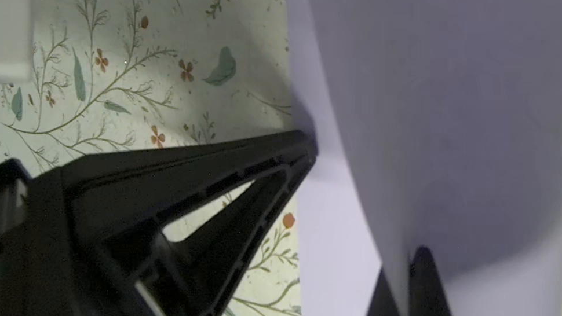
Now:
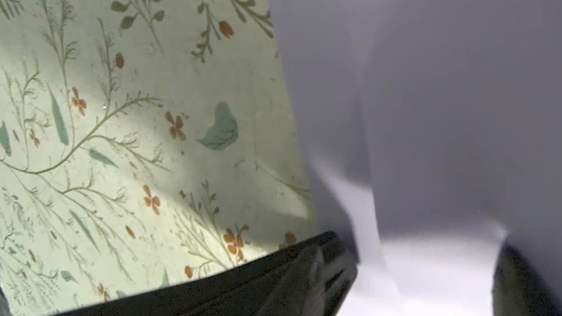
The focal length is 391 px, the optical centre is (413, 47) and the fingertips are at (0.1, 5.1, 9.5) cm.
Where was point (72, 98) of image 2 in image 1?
[95, 58]
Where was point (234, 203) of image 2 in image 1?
[227, 127]
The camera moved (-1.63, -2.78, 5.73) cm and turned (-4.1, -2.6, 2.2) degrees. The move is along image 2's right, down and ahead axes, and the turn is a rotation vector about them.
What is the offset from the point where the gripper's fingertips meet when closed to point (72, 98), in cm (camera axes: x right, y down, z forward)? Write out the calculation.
Same point in image 1: (95, 58)
Lens distortion: small
With the camera's turn undone = (95, 58) rotated by (4.1, 2.6, -2.2) degrees = (124, 42)
Disparity in y = 42 − 98 = -56 px
Pixels from centre = 42 − 47 = -5 px
Depth = (focal length × move down − pixels from centre × move ahead) ÷ disparity = (391 × (-2.78) − (-5) × 5.73) ÷ (-56) = (-1086.98 − (-28.65)) ÷ (-56) = -1058.33 ÷ (-56) = 18.9 cm
Right of the camera ≈ -16.5 cm
Down from the camera ≈ 2.3 cm
Offset = (right, down, depth) − fingertips = (-16.5, 2.3, 18.9) − (0.1, 5.1, 9.5) = (-16.6, -2.8, 9.4) cm
Between the fingers? no
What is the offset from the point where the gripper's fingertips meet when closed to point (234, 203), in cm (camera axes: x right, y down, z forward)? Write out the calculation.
Same point in image 1: (227, 127)
Lens distortion: small
With the camera's turn undone = (227, 127) rotated by (4.1, 2.6, -2.2) degrees = (253, 103)
Disparity in y = 103 − 203 = -100 px
Pixels from centre = 103 − 47 = 56 px
Depth = (focal length × move down − pixels from centre × move ahead) ÷ disparity = (391 × (-2.78) − 56 × 5.73) ÷ (-100) = (-1086.98 − 320.88) ÷ (-100) = -1407.86 ÷ (-100) = 14.1 cm
Right of the camera ≈ -6.5 cm
Down from the camera ≈ 5.3 cm
Offset = (right, down, depth) − fingertips = (-6.5, 5.3, 14.1) − (0.1, 5.1, 9.5) = (-6.6, 0.2, 4.6) cm
Between the fingers? no
